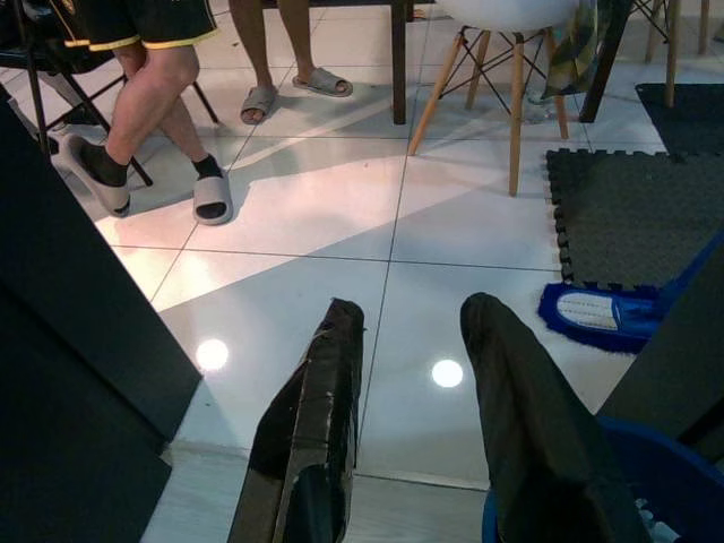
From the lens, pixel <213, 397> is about 897 mm away.
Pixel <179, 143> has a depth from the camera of 1194 mm.
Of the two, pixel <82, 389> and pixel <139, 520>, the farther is pixel <139, 520>.
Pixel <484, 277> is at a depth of 1054 mm.
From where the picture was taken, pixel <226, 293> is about 1070 mm away.
